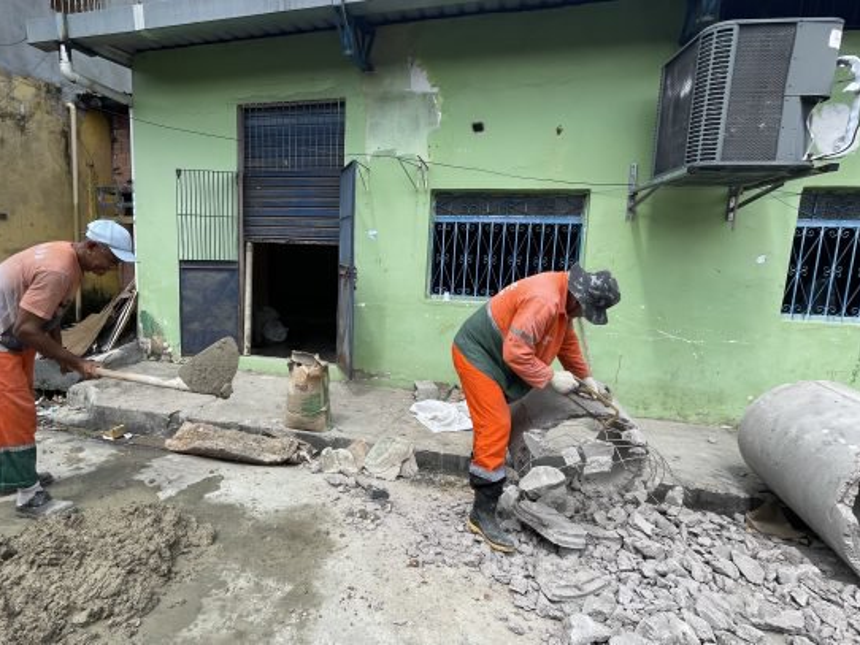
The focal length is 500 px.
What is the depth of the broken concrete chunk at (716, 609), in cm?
244.9
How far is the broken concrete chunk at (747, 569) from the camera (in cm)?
280.9
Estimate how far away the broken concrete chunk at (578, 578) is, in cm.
263.5
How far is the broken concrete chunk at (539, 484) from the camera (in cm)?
311.7
